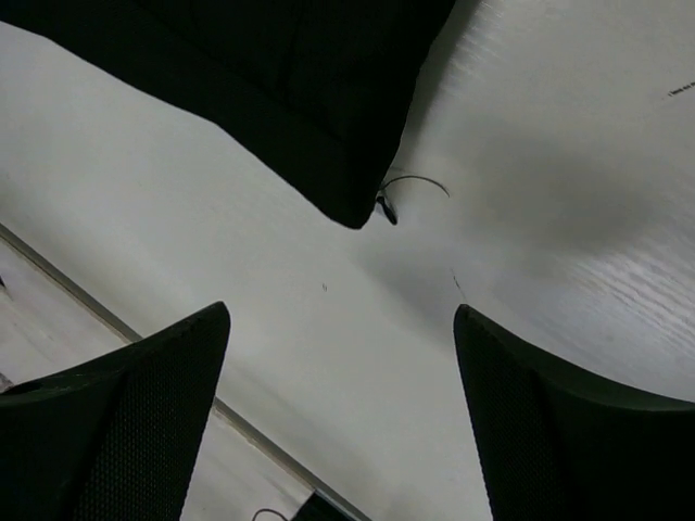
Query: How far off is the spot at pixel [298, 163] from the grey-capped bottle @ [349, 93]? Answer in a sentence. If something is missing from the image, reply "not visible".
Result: not visible
Query: I'm trying to tell which is farther from the camera, the clothing @ [272, 76] or the spot at pixel [337, 283]. Tell me briefly. If something is missing from the image, reply "not visible".
Result: the spot at pixel [337, 283]
Query: Any idea how far the spot at pixel [514, 284] is from the spot at pixel [163, 399]? Tell me briefly.
Result: Just about 12.6 cm.
